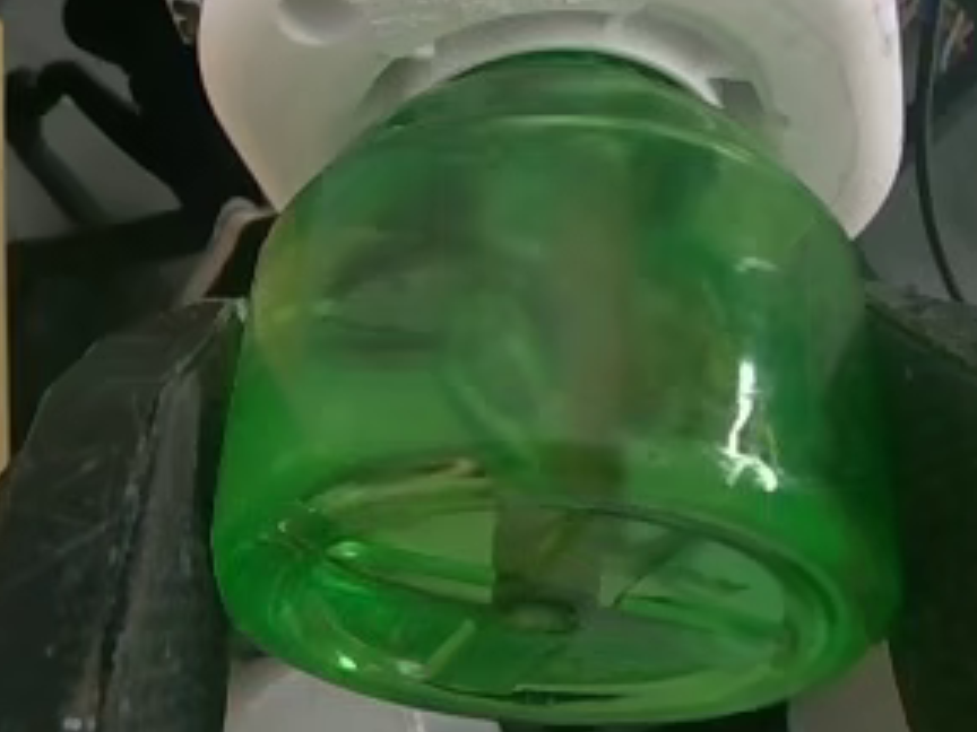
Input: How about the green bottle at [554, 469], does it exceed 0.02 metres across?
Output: yes
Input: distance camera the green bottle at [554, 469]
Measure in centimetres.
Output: 7.5
